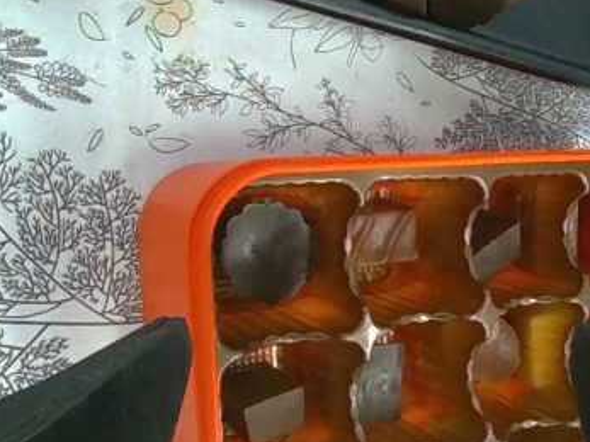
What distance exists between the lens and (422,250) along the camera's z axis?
0.241 meters

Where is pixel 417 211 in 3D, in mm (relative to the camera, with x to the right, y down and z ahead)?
(40, -3, 235)

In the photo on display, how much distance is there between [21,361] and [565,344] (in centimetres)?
17.3

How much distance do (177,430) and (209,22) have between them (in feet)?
0.395

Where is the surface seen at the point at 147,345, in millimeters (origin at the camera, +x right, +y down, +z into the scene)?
(-24, 21, 127)

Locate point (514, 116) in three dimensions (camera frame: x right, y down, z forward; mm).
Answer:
(87, -41, 280)

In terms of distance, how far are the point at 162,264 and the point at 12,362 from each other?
2.09 inches

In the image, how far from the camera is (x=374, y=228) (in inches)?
9.16

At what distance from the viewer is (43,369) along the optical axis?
216mm

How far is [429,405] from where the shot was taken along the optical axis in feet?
0.798

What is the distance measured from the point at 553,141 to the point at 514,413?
113mm

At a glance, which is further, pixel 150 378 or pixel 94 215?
pixel 94 215

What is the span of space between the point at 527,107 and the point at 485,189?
0.086 m

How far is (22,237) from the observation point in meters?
0.212

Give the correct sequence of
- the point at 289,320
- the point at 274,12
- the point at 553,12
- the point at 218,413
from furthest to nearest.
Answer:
the point at 553,12 > the point at 274,12 > the point at 289,320 > the point at 218,413

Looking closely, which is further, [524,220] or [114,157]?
[524,220]

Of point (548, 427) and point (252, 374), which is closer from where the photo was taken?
point (252, 374)

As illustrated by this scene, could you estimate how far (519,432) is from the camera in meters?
0.258

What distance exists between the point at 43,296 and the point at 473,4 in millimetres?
167

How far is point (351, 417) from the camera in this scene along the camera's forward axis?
21.5 centimetres

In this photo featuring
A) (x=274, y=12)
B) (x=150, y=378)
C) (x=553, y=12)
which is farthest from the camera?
(x=553, y=12)

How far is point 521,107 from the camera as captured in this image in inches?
11.06

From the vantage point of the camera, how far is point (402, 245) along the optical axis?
0.238 meters
